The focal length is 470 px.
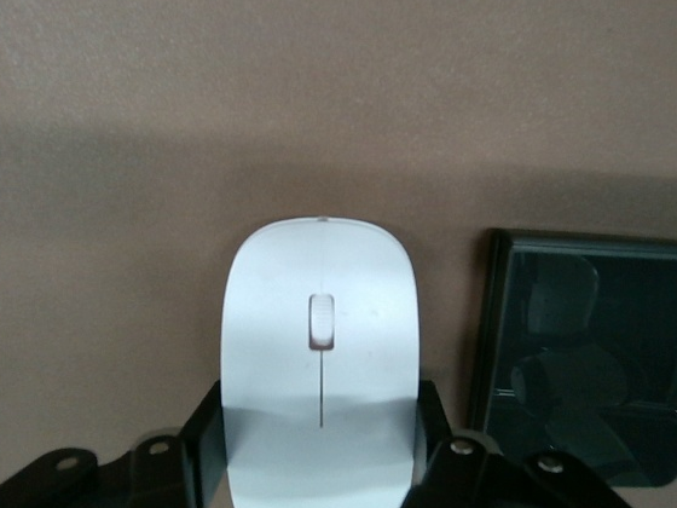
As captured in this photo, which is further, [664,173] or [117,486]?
[664,173]

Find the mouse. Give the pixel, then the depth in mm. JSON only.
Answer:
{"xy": [319, 387], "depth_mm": 137}

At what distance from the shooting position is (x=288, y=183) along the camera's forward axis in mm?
140

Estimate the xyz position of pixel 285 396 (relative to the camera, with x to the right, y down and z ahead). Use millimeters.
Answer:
(-15, 41, 137)

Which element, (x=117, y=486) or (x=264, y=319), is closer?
(x=117, y=486)

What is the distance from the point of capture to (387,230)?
0.14 m

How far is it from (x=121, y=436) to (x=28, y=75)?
0.377ft

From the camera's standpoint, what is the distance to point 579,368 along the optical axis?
141 mm

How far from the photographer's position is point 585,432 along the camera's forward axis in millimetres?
147

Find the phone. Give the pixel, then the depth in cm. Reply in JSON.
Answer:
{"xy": [597, 354], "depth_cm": 14.0}

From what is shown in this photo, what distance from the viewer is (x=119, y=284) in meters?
0.15

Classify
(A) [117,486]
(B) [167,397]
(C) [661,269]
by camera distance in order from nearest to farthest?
1. (A) [117,486]
2. (C) [661,269]
3. (B) [167,397]

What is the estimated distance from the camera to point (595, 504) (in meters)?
0.09

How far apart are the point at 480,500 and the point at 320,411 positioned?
56 millimetres

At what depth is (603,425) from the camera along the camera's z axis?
146 mm

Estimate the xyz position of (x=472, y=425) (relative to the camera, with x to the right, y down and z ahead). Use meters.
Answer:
(0.044, 0.056, 0.153)

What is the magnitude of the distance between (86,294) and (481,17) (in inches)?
5.66

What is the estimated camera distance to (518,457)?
0.15 meters

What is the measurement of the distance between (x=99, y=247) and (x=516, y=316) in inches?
4.99
